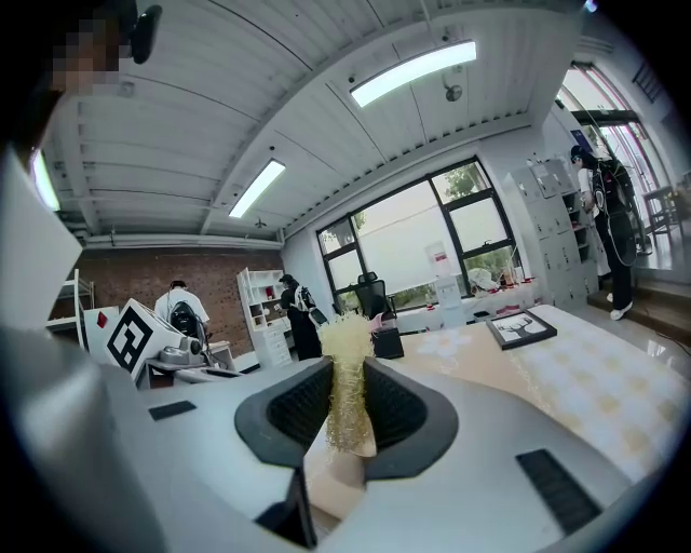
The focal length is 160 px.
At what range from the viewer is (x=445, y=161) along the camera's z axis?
2.198 metres

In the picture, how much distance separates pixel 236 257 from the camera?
3230 mm

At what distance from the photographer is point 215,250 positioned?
2.863 m

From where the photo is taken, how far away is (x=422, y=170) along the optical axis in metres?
2.408

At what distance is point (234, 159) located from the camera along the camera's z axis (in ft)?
4.930

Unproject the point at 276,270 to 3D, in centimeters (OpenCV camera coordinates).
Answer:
(-178.9, -23.4, 392.9)

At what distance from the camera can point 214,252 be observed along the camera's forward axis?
9.322 ft

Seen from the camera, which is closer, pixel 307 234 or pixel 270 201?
pixel 270 201

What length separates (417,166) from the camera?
7.772 feet

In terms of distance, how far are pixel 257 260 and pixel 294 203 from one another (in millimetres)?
1651

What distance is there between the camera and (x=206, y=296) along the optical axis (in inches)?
100.49

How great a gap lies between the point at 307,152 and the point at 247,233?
2442mm

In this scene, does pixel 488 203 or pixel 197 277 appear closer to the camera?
pixel 488 203

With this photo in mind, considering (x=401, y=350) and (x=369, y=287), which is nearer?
(x=401, y=350)

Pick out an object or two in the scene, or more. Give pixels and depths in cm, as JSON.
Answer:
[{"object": "yellow sponge", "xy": [346, 373], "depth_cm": 9.6}]

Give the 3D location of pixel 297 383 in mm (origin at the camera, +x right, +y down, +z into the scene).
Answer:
(-23, 47, 65)

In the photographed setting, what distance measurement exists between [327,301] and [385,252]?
1615mm

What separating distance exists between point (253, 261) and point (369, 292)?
110.13 inches
